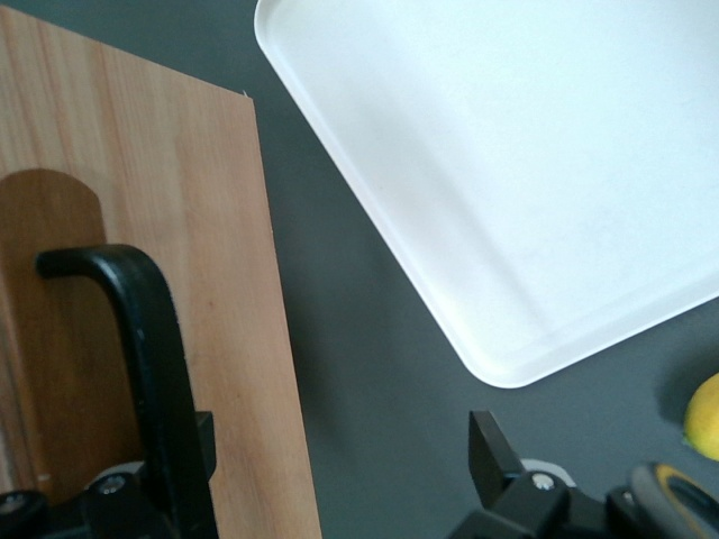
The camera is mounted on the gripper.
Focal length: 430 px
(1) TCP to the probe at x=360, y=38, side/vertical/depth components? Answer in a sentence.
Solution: There isn't a probe in this view.
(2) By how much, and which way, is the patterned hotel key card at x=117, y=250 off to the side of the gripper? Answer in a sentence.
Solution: No patterned hotel key card in view, so I can't say.
